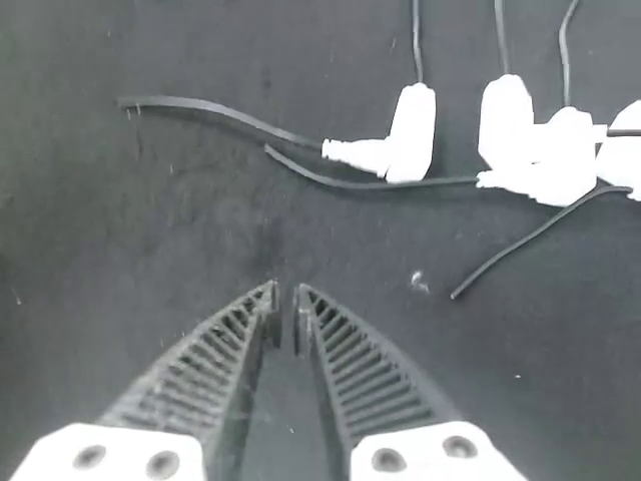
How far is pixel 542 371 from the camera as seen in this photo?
23.5cm

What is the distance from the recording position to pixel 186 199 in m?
0.262

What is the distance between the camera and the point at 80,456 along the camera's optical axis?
0.236 feet

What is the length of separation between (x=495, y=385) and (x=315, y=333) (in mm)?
162

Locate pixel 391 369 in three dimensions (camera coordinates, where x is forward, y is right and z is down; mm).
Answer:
(97, 16, 29)

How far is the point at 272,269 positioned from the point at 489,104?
158 millimetres

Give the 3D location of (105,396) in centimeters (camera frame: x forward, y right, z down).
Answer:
(22.9, -10.5, 8.1)

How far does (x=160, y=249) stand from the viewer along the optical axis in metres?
0.252

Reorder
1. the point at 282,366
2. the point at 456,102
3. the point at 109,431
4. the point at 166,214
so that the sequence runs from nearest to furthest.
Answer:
the point at 109,431, the point at 282,366, the point at 166,214, the point at 456,102

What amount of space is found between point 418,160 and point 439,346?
0.330 ft

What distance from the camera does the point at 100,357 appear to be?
23.4cm

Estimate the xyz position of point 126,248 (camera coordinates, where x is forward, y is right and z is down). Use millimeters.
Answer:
(252, -104, 8)

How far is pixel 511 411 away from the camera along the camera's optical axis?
22.9 centimetres

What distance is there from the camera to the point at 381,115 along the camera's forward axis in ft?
0.925

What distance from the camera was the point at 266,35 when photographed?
0.299 metres

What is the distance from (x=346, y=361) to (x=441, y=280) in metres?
0.163

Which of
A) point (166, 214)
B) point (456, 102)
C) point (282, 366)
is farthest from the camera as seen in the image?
point (456, 102)

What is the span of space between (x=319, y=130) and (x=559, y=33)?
17.6 cm

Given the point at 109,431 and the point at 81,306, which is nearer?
the point at 109,431

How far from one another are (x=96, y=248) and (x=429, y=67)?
0.753ft

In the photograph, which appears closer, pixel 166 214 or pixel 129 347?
pixel 129 347

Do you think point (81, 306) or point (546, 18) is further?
point (546, 18)

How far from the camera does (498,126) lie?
0.260 m
